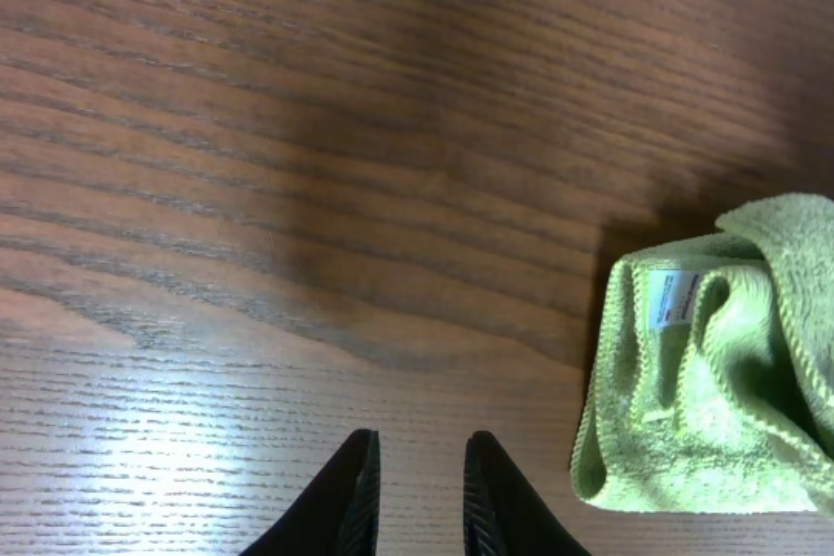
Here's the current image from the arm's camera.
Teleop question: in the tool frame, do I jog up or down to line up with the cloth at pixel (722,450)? Shift down.
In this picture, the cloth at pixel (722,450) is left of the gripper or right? Should be right.
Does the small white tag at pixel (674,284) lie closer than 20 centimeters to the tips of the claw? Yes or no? yes
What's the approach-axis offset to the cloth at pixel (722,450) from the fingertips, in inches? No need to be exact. 2 inches.
